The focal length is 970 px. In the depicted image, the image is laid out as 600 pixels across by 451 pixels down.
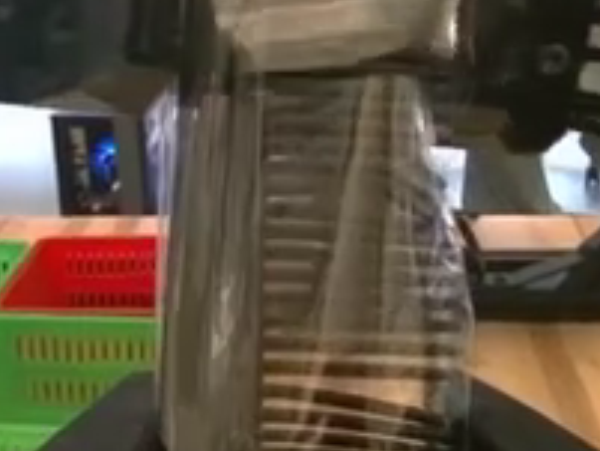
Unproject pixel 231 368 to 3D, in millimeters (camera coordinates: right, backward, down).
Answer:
(-7, -93, 14)

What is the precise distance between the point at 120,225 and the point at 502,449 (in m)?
0.730

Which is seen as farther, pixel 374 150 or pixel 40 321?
pixel 40 321

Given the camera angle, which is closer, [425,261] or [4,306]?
[425,261]

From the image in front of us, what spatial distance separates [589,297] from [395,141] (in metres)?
0.555

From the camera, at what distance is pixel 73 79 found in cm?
15.6

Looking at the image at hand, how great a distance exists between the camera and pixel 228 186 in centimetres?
9.7

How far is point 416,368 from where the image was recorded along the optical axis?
9.6 centimetres

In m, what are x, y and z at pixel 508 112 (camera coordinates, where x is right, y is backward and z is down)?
(0.035, -0.170, -0.020)

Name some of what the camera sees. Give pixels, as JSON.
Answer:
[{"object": "clear wrapper", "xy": [323, 315]}]

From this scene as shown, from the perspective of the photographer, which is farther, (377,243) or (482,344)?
(482,344)

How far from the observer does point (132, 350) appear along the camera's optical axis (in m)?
0.520

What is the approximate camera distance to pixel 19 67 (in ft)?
0.515

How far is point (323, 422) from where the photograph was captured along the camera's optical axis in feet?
0.306

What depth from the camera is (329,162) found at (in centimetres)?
9.9

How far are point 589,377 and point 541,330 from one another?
58 mm

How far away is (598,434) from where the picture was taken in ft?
1.677
